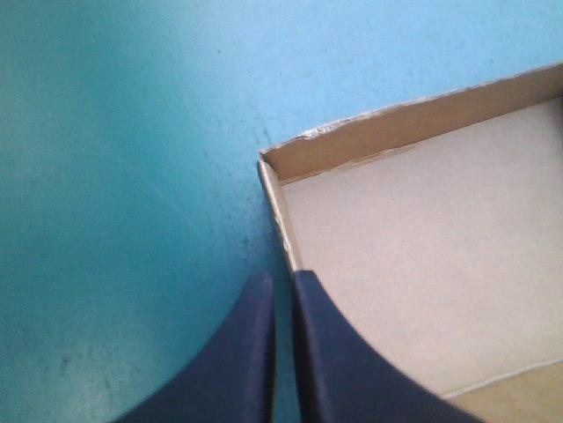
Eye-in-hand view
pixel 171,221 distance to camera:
31.7 centimetres
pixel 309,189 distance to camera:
31.0 centimetres
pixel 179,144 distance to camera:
32.4 centimetres
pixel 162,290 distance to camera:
31.1 centimetres
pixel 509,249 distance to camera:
30.4 centimetres
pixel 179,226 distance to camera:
31.7 centimetres
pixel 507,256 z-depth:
30.3 centimetres
